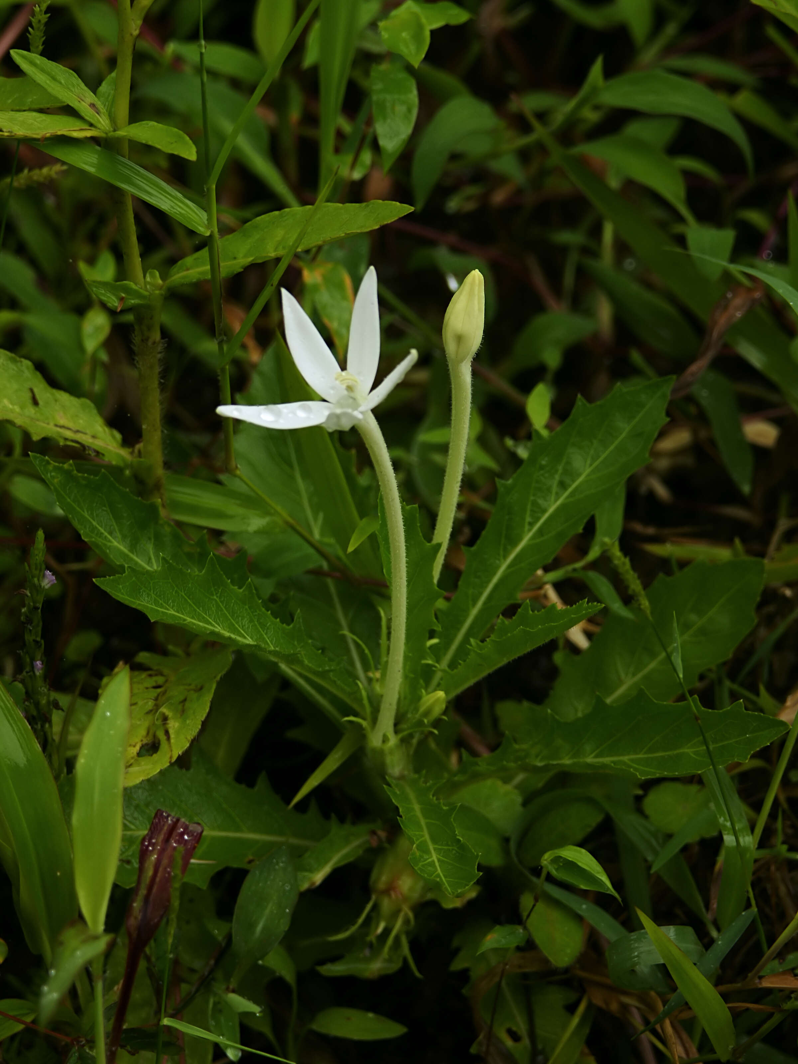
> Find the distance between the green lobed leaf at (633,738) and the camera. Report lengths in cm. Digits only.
38.0
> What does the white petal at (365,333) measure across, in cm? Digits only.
0.7
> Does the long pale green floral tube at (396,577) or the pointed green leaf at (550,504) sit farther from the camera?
pointed green leaf
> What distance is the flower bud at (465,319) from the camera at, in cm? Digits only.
34.4
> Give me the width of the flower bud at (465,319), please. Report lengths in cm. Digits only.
1.0
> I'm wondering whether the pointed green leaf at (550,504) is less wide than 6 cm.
Yes
